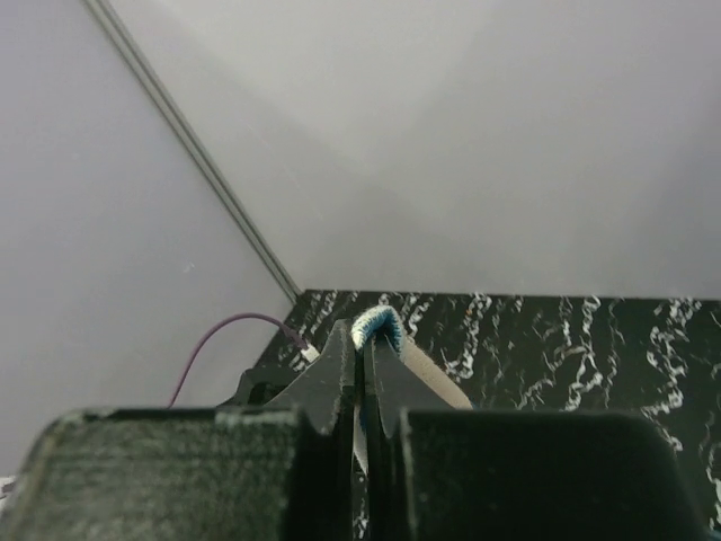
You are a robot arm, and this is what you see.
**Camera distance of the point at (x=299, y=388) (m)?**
0.090 metres.

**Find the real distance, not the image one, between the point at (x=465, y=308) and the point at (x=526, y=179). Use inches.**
12.7 inches.

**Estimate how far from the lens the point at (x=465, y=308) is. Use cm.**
94.4 centimetres.

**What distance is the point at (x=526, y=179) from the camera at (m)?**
0.718 metres.

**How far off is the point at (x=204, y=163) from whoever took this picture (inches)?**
39.0 inches.

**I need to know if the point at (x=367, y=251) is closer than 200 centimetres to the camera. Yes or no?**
Yes.

